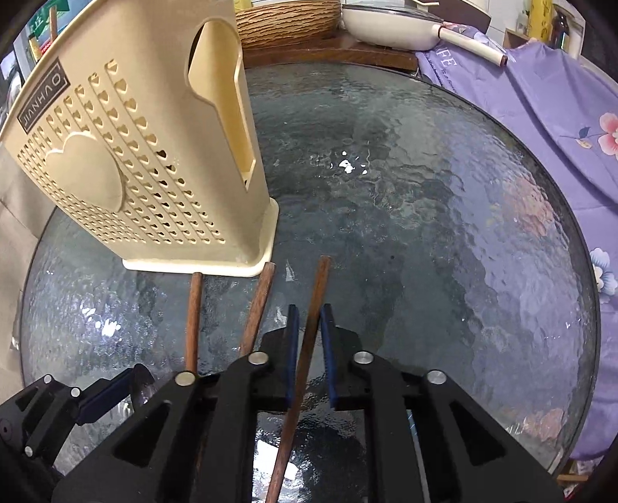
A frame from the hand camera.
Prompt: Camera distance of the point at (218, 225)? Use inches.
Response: It's 4.1 in away.

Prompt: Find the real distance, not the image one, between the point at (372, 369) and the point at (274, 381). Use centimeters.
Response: Around 3.3 cm, point to point.

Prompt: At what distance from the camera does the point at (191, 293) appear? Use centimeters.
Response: 14.2 cm.

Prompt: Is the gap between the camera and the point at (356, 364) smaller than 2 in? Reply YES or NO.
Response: NO

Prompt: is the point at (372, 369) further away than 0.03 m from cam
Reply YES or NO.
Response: YES

